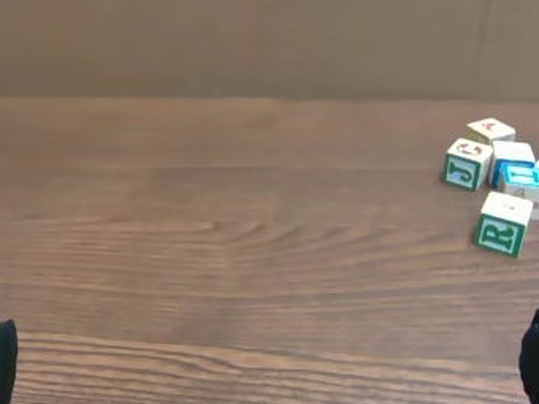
Measured across, the small pale wooden picture cube at (466,159) comes to 33 mm.
The image puts the blue-faced cube at (523,181) at a depth of 383 mm.
The distance from the small pale wooden picture cube at (466,159) to the blue-faced cube at (523,181) is 51 mm.
